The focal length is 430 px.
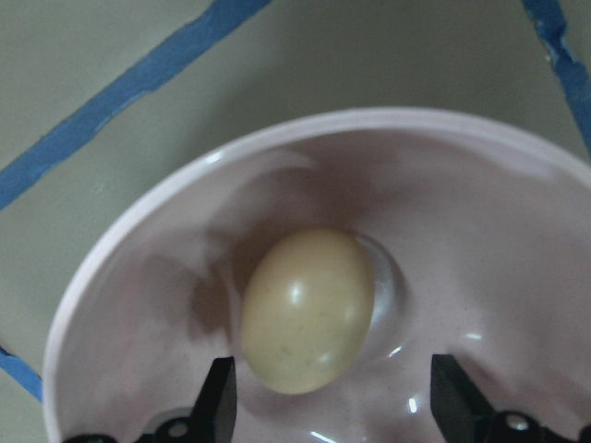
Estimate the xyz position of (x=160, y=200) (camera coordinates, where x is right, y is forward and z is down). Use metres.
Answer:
(-0.042, 0.130, -0.007)

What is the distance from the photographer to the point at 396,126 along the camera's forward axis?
0.326ft

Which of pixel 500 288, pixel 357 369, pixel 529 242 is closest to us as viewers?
pixel 529 242

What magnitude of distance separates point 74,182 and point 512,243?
14.8 cm

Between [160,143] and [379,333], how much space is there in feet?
0.358

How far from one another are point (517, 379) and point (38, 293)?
18.0cm

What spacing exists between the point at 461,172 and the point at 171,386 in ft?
0.365

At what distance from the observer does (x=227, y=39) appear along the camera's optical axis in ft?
0.452

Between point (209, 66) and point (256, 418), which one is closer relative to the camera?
point (209, 66)

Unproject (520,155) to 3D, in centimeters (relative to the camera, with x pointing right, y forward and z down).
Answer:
(4.9, 9.5, -1.5)

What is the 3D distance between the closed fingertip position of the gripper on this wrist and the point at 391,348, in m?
0.028

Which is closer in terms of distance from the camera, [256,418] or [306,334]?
[306,334]

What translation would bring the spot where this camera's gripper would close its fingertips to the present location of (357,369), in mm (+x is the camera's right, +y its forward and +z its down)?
(12, 14, 2)

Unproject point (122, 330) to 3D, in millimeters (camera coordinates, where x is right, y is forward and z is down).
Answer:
(-50, 122, 31)

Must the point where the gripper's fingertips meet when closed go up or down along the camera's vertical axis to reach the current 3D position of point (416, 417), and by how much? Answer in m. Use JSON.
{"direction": "down", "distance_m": 0.019}

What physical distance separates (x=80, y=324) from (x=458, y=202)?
0.112 m

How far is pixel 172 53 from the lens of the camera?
0.453ft

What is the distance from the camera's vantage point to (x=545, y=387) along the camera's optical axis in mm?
142

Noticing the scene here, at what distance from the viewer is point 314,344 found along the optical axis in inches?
5.19

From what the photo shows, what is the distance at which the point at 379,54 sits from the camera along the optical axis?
14.1cm

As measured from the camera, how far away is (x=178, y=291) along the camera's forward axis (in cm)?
13.9

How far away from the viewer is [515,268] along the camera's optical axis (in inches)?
5.46

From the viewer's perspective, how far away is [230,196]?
133 millimetres

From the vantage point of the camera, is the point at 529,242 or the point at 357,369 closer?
the point at 529,242

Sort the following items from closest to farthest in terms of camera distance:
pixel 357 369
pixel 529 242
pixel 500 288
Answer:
1. pixel 529 242
2. pixel 500 288
3. pixel 357 369

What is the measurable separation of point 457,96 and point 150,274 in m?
0.117

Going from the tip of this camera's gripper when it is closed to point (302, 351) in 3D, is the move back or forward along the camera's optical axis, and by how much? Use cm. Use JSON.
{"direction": "back", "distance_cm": 2.8}
